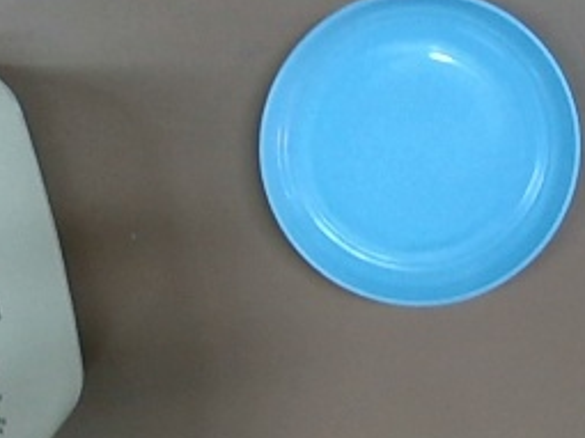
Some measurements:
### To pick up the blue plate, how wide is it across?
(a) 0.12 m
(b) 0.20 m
b

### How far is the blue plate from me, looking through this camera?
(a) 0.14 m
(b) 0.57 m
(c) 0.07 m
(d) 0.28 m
b

